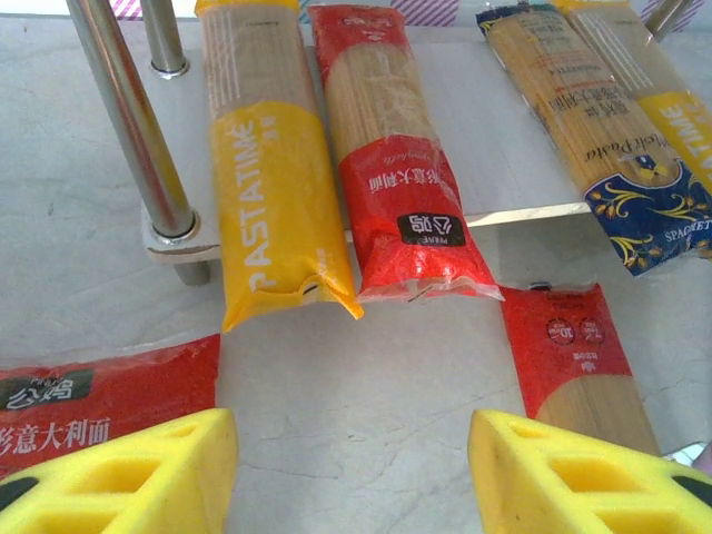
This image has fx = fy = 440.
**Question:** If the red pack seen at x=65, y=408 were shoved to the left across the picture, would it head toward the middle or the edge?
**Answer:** The edge

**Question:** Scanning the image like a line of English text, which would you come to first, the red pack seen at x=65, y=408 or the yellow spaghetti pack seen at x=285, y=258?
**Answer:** The red pack

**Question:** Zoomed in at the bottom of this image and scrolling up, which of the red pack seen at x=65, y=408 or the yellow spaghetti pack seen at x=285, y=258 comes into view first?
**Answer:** The red pack

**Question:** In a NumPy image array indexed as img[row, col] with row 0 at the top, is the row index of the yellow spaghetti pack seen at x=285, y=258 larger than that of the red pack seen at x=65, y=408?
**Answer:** No

